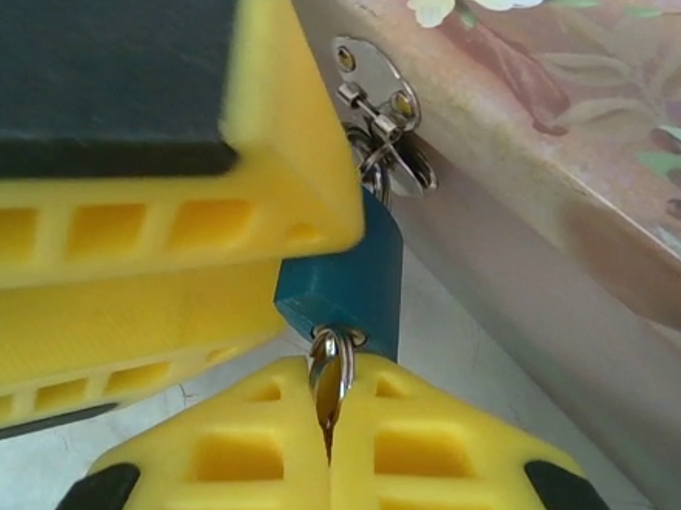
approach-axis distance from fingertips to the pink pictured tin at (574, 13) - 0.024 metres
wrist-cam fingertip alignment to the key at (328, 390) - 0.000 metres left, then 0.011 metres up
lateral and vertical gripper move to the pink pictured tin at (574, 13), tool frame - 0.037 metres right, then 0.053 metres up
